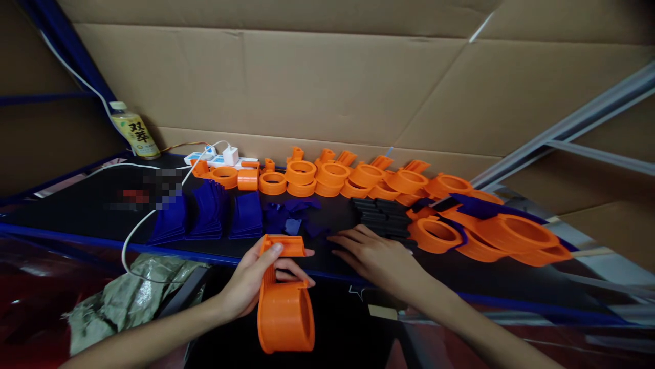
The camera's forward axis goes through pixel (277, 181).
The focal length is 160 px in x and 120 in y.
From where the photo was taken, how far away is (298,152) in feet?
1.50

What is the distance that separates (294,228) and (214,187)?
19.7 cm

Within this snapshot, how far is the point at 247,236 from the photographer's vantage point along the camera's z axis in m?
0.31

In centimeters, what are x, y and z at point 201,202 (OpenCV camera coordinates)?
(-15.9, 5.9, 34.4)

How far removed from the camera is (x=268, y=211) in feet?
1.25

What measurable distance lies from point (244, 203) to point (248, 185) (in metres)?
0.06

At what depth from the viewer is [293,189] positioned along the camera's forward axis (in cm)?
44.4

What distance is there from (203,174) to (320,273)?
1.449 feet

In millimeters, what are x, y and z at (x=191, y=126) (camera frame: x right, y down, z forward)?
(-247, -206, 468)

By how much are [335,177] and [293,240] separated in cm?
24.4

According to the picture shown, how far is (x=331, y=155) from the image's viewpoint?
18.30 inches

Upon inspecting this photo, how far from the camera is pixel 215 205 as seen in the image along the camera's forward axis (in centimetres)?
30.9

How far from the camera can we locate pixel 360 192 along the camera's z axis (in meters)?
0.45

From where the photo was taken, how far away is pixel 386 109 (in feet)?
1.31

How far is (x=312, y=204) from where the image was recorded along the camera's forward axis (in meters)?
0.39

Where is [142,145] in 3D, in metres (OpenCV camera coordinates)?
(-0.399, -0.139, 0.482)

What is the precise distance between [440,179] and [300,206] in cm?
37.8
